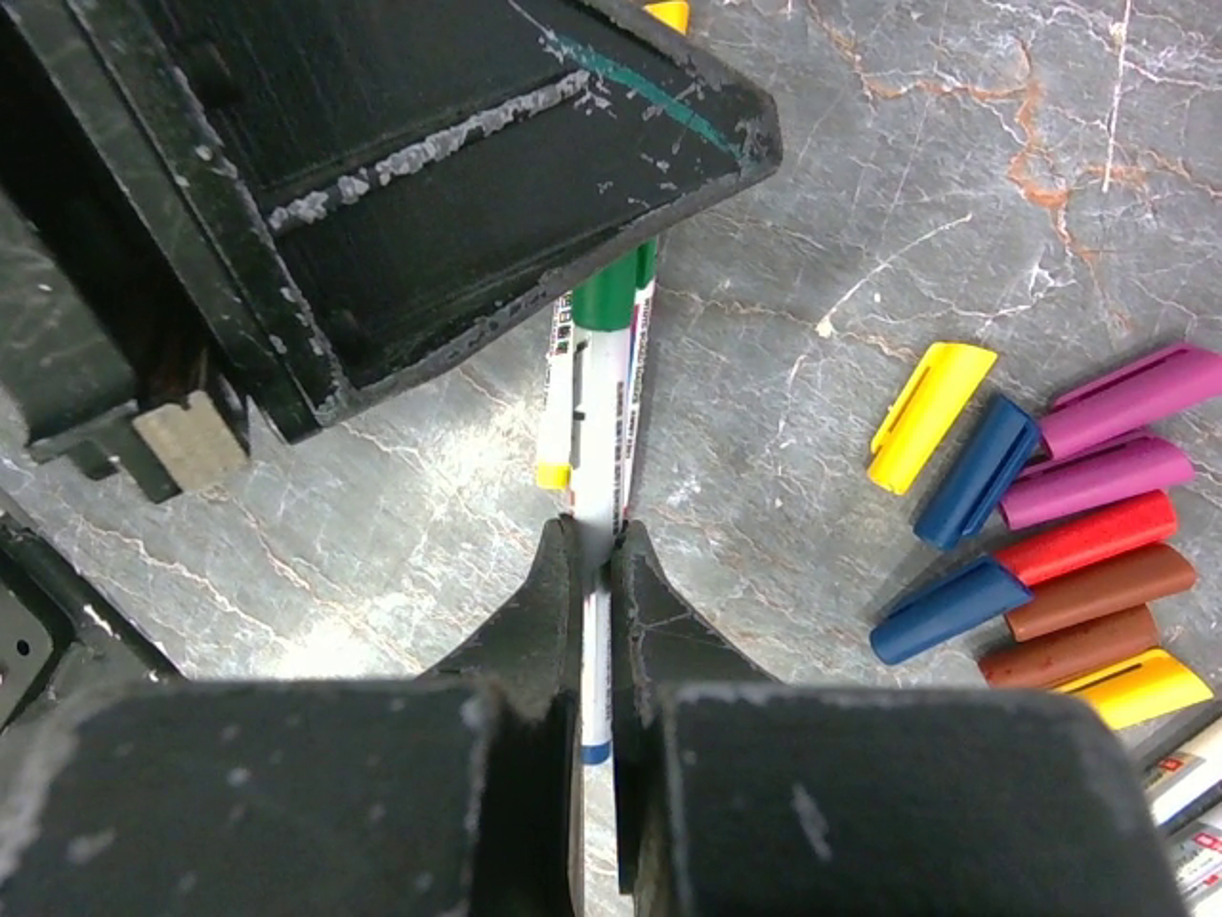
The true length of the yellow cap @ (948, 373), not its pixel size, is 40 mm.
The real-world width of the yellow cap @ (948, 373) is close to 15 mm.
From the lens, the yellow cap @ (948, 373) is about 184 mm away.
